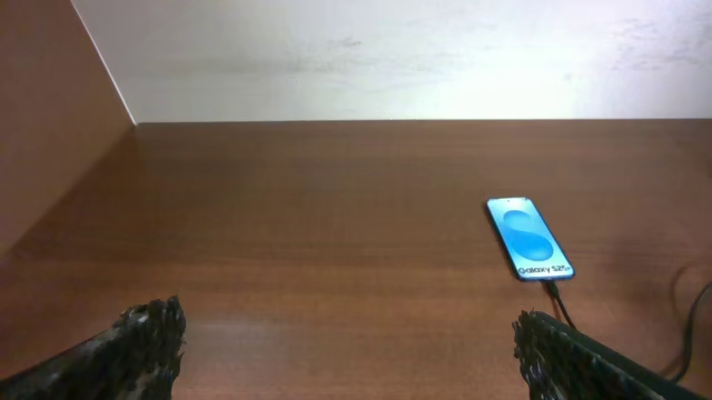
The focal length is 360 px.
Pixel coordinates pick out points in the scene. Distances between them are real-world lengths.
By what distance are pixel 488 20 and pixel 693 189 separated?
0.465m

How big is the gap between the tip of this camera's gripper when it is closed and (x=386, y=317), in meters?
0.364

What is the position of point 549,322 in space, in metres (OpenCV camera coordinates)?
(0.047, 0.030, 0.088)

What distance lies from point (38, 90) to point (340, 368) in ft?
2.186

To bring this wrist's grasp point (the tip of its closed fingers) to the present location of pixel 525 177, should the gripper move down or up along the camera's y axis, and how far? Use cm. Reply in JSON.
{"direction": "up", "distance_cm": 7.7}

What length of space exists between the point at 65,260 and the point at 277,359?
36.7 cm

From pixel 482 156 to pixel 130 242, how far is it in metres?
0.627

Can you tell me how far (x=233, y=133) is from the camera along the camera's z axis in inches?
31.08

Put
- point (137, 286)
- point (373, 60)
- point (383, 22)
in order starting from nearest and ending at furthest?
point (137, 286), point (383, 22), point (373, 60)

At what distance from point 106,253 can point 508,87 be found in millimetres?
799

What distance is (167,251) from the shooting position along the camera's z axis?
529 mm

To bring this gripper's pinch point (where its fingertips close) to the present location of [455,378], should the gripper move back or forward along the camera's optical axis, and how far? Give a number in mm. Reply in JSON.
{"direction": "forward", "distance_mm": 289}

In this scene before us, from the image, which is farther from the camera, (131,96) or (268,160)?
(131,96)

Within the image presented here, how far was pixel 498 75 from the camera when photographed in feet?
2.450

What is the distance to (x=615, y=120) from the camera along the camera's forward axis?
0.802 m

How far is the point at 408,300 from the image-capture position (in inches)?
18.04

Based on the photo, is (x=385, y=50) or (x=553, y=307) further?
(x=385, y=50)

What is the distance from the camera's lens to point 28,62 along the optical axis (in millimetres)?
583

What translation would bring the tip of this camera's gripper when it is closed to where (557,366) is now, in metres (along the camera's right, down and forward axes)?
(0.048, 0.005, -0.012)

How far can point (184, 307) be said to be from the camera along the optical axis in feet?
1.500

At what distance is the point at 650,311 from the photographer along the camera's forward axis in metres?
0.439

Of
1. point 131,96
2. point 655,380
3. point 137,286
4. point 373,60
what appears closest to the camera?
point 655,380

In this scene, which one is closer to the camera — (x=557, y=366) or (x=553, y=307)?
(x=557, y=366)

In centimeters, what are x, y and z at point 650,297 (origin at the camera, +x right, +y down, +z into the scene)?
(37.3, 12.3, 45.4)

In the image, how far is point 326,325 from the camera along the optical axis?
0.435m

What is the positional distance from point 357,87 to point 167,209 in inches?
17.46

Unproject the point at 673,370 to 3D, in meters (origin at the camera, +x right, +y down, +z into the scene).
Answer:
(0.342, 0.183, 0.386)
